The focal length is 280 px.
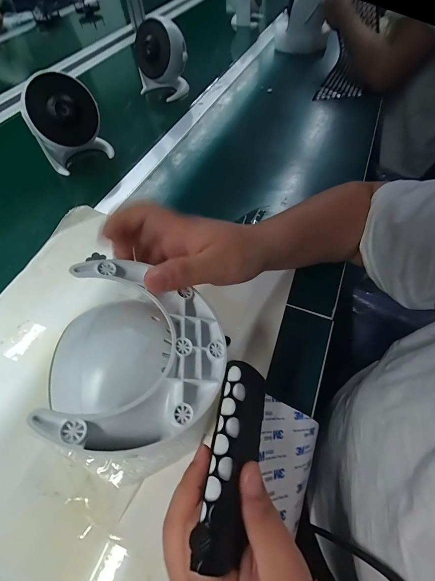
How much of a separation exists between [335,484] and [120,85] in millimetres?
952

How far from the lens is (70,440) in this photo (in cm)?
13.5

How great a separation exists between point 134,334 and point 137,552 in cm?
17.3

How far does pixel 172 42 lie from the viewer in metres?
0.595

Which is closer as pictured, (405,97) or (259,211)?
(259,211)

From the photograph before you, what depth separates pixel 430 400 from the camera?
8.19 inches

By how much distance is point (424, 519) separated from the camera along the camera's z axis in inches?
7.12

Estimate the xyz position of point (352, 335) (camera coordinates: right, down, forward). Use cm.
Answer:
(29.0, 9.6, 60.1)

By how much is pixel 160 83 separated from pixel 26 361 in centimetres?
66.5

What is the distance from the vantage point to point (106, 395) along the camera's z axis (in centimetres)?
17.0

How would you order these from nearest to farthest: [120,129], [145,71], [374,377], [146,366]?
1. [146,366]
2. [374,377]
3. [145,71]
4. [120,129]

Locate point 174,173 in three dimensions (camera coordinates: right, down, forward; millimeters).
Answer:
(-74, -202, 478)

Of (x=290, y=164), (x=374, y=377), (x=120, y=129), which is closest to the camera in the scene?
(x=374, y=377)

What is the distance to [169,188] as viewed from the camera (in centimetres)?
45.8

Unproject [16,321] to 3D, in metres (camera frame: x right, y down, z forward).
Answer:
(-0.242, 0.038, 0.334)

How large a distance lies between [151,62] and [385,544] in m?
0.852

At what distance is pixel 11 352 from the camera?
1.022 feet

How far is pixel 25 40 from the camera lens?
132.6 cm

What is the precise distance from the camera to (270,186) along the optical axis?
0.442m

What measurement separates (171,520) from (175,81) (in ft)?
2.754

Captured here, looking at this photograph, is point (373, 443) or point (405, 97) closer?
point (373, 443)

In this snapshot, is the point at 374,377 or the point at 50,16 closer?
the point at 374,377

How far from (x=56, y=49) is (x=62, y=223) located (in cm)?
142.9
